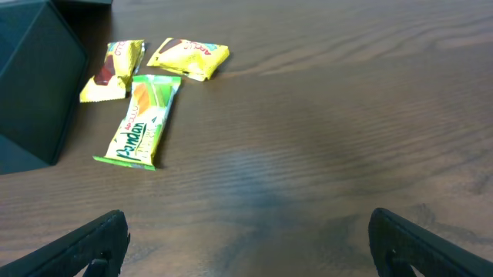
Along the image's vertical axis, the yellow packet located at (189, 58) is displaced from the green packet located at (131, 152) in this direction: up.
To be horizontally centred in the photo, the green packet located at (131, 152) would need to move right.
